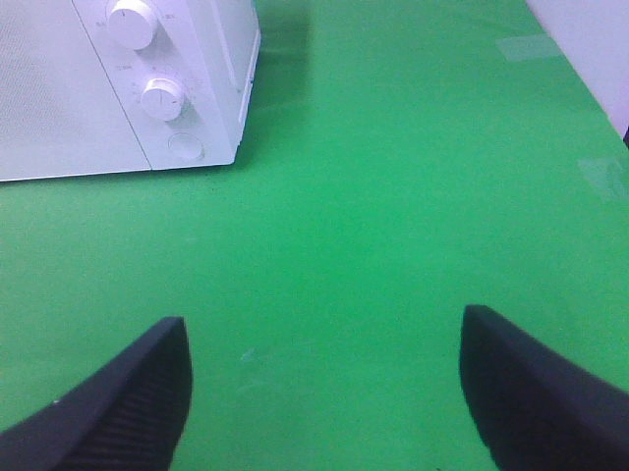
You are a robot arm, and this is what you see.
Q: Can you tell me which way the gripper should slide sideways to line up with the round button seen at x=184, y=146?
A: Left.
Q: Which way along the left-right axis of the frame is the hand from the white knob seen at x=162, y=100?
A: Right.
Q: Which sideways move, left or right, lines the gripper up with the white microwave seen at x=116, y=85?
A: Left.
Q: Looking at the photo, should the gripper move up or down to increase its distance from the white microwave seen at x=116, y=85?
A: Down.
